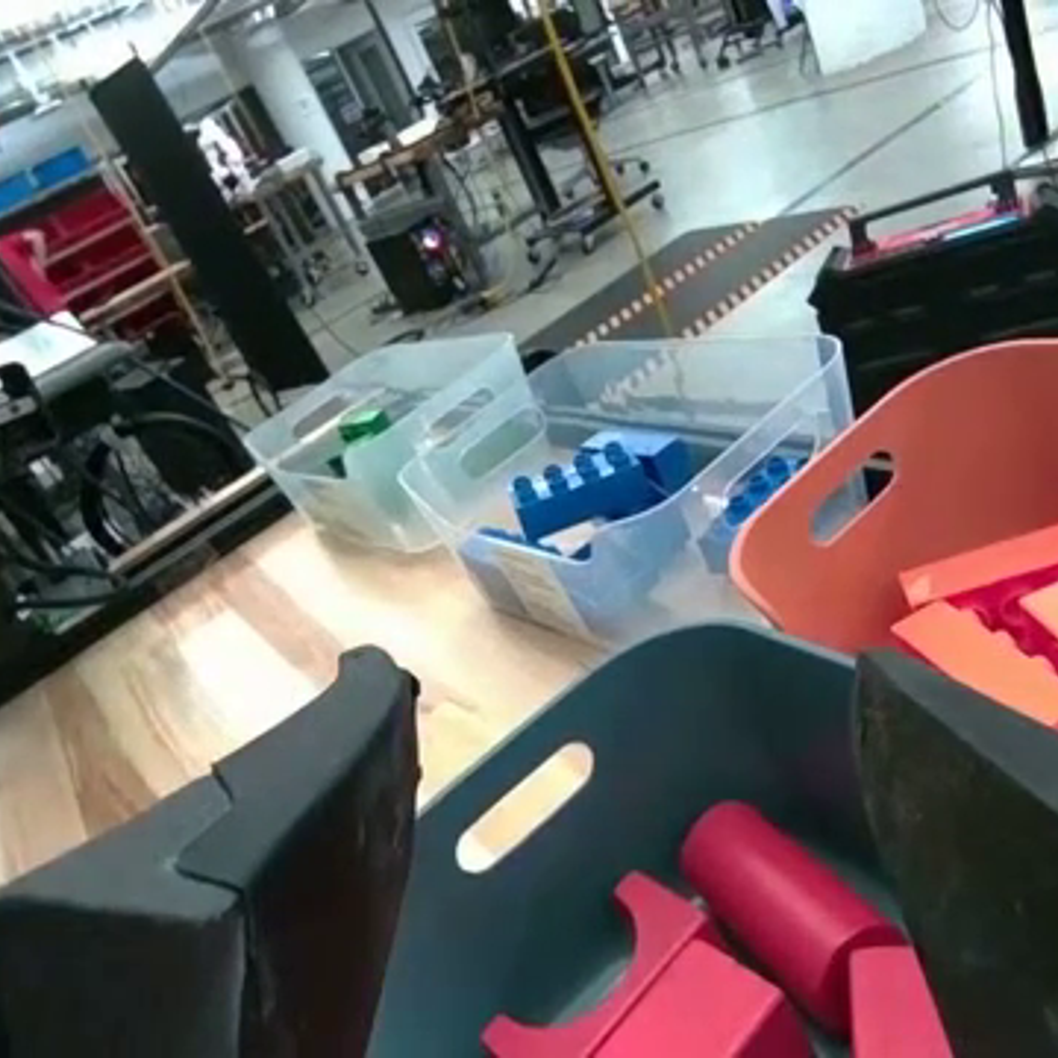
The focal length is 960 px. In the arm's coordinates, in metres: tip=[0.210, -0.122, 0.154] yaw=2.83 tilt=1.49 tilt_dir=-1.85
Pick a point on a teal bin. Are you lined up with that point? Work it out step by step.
Teal bin: pixel (515, 930)
Spot straight below the gripper: below the image
Error right in the image ≈ -0.077 m
Error up in the image ≈ 0.101 m
Image right, in the arm's axes = (cos(yaw), sin(yaw)) = (cos(2.83), sin(2.83)) = (-0.952, 0.307)
Image up, in the arm's axes = (-sin(yaw), cos(yaw)) = (-0.307, -0.952)
Move = error right × image right + error up × image up = -0.077 × (-0.952, 0.307) + 0.101 × (-0.307, -0.952) = (0.042, -0.120) m
New position = tip + move = (0.210, -0.122) + (0.042, -0.120) = (0.252, -0.242) m
Distance to move = √(0.042² + (-0.120)²) = 0.127 m
Lined up (within 0.02 m)? 0.127 ≥ 0.02, so no
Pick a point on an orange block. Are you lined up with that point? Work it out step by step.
Orange block: pixel (941, 633)
Spot straight below the gripper: below the image
Error right in the image ≈ 0.063 m
Error up in the image ≈ 0.149 m
Image right, in the arm's axes = (cos(yaw), sin(yaw)) = (cos(2.83), sin(2.83)) = (-0.952, 0.307)
Image up, in the arm's axes = (-sin(yaw), cos(yaw)) = (-0.307, -0.952)
Move = error right × image right + error up × image up = 0.063 × (-0.952, 0.307) + 0.149 × (-0.307, -0.952) = (-0.106, -0.123) m
New position = tip + move = (0.210, -0.122) + (-0.106, -0.123) = (0.104, -0.245) m
Distance to move = √((-0.106)² + (-0.123)²) = 0.162 m
Lined up (within 0.02 m)? 0.162 ≥ 0.02, so no
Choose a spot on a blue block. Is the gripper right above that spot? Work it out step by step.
Blue block: pixel (589, 489)
Spot straight below the gripper: below the image
Error right in the image ≈ -0.035 m
Error up in the image ≈ 0.333 m
Image right, in the arm's axes = (cos(yaw), sin(yaw)) = (cos(2.83), sin(2.83)) = (-0.952, 0.307)
Image up, in the arm's axes = (-sin(yaw), cos(yaw)) = (-0.307, -0.952)
Move = error right × image right + error up × image up = -0.035 × (-0.952, 0.307) + 0.333 × (-0.307, -0.952) = (-0.069, -0.328) m
New position = tip + move = (0.210, -0.122) + (-0.069, -0.328) = (0.141, -0.450) m
Distance to move = √((-0.069)² + (-0.328)²) = 0.335 m
Lined up (within 0.02 m)? 0.335 ≥ 0.02, so no
